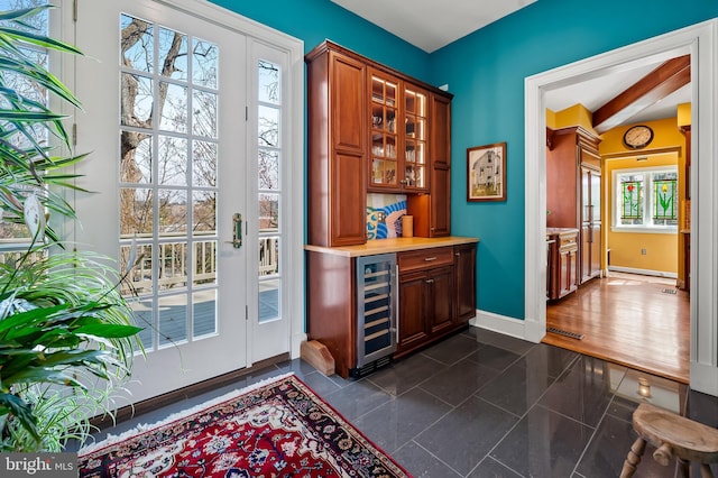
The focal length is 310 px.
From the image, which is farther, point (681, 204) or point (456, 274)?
point (681, 204)

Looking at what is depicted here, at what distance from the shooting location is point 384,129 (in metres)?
2.89

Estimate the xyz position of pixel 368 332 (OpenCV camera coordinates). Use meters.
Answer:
(0.07, 0.71, 2.38)

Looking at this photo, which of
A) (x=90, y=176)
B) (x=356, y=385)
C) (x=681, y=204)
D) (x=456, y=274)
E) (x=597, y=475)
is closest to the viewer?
(x=597, y=475)

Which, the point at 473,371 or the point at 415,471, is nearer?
the point at 415,471

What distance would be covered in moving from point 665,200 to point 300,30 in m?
7.40

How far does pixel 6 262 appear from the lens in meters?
1.63

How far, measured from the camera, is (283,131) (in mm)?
2557

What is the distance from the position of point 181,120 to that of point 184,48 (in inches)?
18.9

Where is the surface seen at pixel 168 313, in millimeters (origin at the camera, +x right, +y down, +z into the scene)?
(-1256, 493, 2070)

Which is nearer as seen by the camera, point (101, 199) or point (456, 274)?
point (101, 199)

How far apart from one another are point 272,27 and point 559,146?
4483 mm

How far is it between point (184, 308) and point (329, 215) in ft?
3.96

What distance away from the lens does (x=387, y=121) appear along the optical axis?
295 cm

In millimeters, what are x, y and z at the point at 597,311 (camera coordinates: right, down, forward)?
(2917, 885, 3836)

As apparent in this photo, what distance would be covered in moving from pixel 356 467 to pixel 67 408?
1.18 metres

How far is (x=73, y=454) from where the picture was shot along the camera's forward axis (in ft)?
2.95

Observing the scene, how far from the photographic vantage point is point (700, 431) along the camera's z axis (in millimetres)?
1126

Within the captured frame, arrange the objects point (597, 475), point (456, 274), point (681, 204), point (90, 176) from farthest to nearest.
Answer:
1. point (681, 204)
2. point (456, 274)
3. point (90, 176)
4. point (597, 475)

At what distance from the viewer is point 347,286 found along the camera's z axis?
228cm

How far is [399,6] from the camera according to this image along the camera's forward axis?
2.90m

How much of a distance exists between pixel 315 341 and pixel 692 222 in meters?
2.88

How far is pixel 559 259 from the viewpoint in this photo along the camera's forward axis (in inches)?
162
